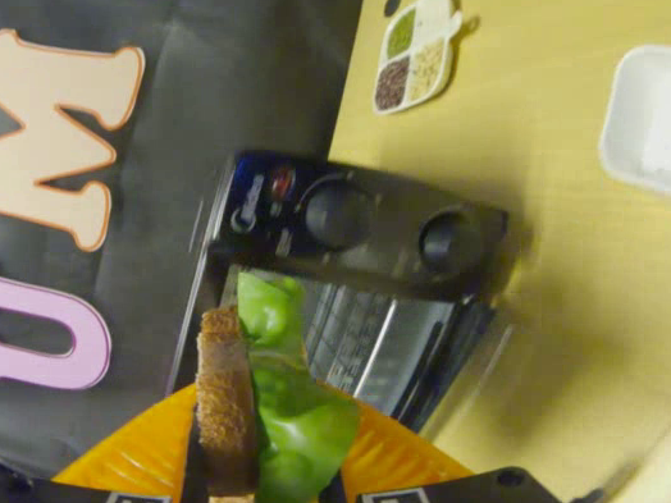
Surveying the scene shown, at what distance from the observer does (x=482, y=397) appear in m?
0.270

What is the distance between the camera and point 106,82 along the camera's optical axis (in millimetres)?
521

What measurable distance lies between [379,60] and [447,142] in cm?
25.6

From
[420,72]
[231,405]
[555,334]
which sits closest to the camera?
[231,405]

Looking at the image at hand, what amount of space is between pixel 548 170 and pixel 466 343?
0.462 feet

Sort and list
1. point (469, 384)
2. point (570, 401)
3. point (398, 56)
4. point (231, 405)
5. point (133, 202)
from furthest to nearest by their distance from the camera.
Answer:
point (133, 202) > point (398, 56) > point (469, 384) > point (570, 401) > point (231, 405)

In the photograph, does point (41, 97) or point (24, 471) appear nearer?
point (41, 97)

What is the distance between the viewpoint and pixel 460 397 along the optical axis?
0.289 metres

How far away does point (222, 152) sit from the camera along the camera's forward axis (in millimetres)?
612

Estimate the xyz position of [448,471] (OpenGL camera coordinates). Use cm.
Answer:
(3.0, -6.1, -8.6)

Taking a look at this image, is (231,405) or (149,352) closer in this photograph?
(231,405)

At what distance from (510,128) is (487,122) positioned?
0.031m

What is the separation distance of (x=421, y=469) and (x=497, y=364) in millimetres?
203

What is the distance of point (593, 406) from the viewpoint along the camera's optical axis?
18.5 cm

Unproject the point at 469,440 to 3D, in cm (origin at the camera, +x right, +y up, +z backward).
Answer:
(10.1, -15.6, -26.4)

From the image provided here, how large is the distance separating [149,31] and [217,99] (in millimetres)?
173

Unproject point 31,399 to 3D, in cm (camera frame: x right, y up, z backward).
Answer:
(-58.9, -36.7, -63.2)

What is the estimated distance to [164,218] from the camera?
2.019ft

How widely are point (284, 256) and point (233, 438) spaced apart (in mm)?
112

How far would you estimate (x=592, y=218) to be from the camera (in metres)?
0.218

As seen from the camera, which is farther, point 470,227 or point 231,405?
point 470,227

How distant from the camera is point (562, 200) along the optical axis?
242 mm

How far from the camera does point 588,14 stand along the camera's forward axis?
8.26 inches
